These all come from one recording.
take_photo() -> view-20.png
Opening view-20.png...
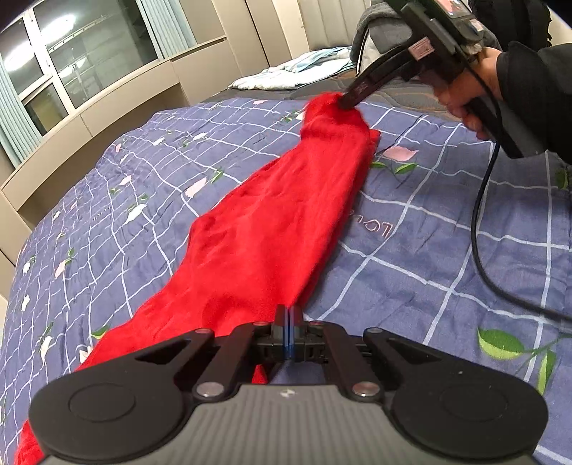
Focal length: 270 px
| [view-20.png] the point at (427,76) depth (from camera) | 154 mm |
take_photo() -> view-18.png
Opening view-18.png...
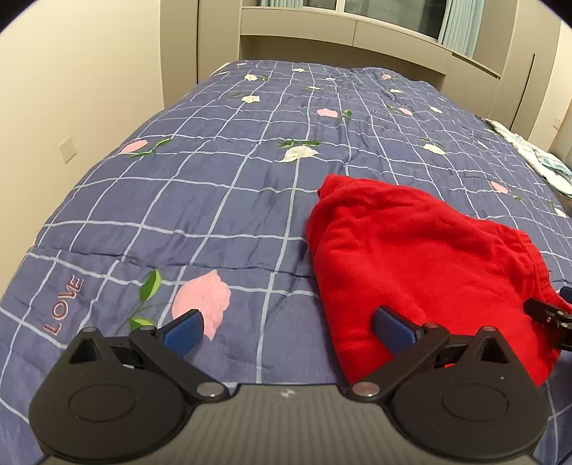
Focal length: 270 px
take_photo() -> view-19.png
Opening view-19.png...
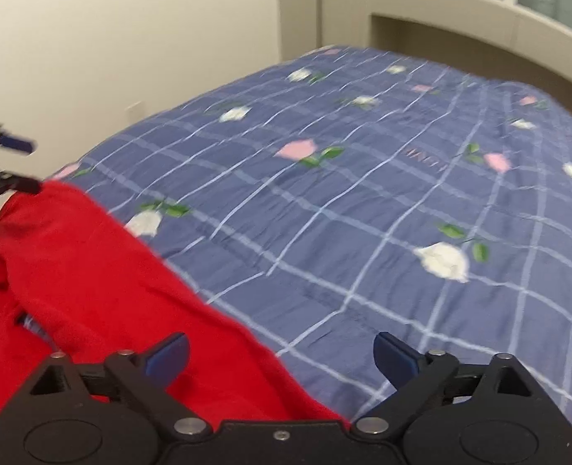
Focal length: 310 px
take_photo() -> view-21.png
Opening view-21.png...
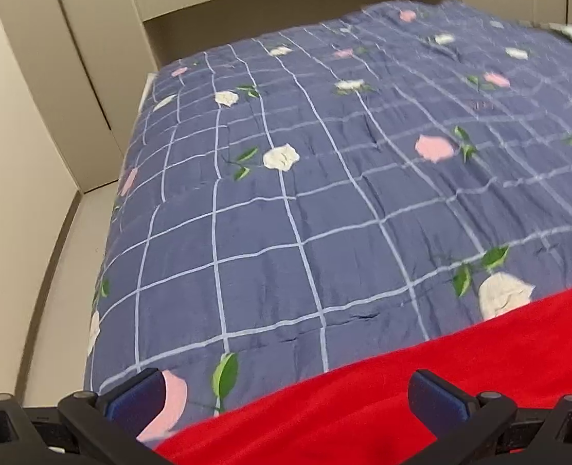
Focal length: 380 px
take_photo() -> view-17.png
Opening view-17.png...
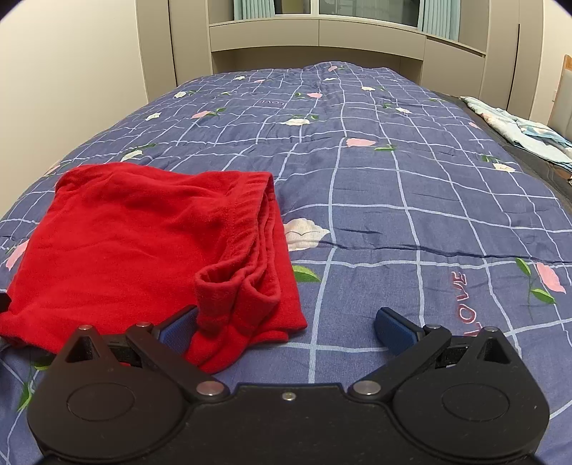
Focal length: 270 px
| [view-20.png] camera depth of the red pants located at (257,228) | 231 mm |
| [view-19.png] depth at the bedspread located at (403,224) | 276 mm |
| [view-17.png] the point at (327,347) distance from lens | 130 mm |
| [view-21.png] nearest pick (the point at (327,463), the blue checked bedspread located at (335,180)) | the point at (327,463) |
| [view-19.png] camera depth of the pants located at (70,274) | 224 mm |
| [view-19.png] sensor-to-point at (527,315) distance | 183 mm |
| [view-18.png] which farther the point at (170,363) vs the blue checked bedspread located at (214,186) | the blue checked bedspread located at (214,186) |
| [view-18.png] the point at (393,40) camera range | 1146 mm |
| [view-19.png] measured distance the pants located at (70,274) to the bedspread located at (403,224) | 305 mm |
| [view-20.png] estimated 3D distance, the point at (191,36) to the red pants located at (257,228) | 2293 mm |
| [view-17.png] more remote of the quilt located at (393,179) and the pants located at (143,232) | the quilt |
